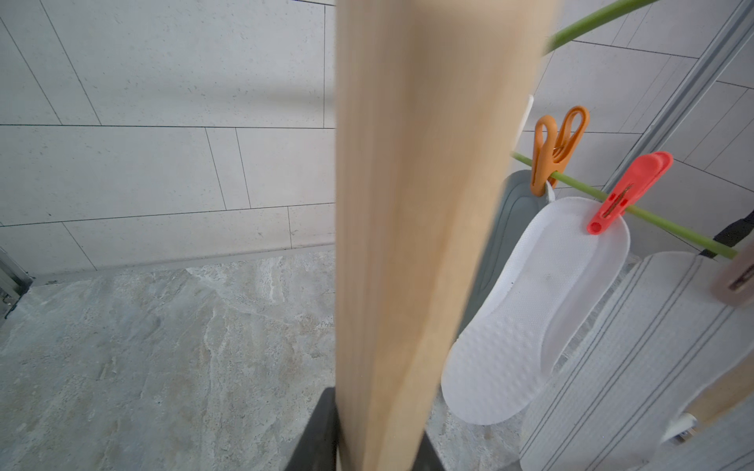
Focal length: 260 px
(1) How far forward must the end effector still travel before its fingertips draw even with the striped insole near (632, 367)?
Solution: 6 cm
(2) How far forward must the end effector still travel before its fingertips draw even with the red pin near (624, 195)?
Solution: 10 cm
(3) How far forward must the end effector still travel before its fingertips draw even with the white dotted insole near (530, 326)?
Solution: 11 cm
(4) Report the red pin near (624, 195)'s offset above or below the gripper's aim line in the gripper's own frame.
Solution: up by 4 cm
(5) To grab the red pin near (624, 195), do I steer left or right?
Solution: right
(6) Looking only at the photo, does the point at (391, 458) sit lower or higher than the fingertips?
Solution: lower
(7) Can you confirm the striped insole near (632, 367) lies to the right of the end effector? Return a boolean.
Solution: true
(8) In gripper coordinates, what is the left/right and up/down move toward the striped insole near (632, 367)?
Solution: right by 17 cm and down by 5 cm
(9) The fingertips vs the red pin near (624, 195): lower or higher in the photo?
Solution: lower
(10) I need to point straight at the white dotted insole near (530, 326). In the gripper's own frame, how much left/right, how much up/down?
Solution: right by 14 cm and down by 7 cm
